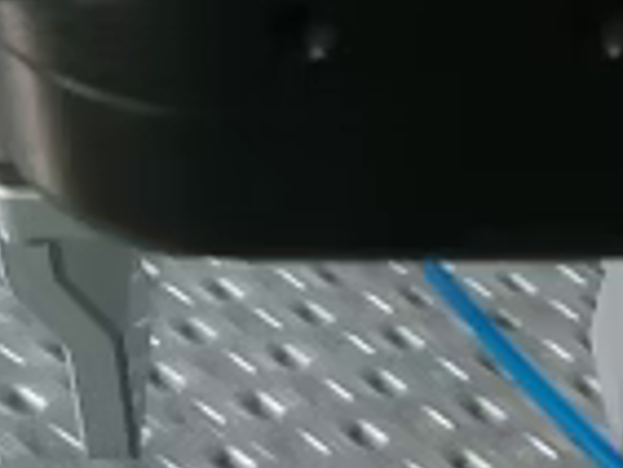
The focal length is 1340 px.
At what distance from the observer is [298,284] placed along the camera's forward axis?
29.7 centimetres

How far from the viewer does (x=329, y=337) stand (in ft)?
0.91

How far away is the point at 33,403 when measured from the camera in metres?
0.24

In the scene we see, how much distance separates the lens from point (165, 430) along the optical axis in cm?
23.8

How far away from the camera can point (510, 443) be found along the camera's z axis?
9.98 inches

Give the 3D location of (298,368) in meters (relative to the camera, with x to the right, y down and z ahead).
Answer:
(-0.003, 0.027, 0.265)

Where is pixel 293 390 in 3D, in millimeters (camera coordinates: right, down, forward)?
(-3, 30, 256)

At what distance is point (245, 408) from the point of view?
0.25m

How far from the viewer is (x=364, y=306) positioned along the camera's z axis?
0.29 meters

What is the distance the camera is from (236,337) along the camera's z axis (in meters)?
0.27

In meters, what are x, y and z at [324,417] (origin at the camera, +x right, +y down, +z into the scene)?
(0.003, 0.035, 0.251)

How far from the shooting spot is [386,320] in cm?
28.8
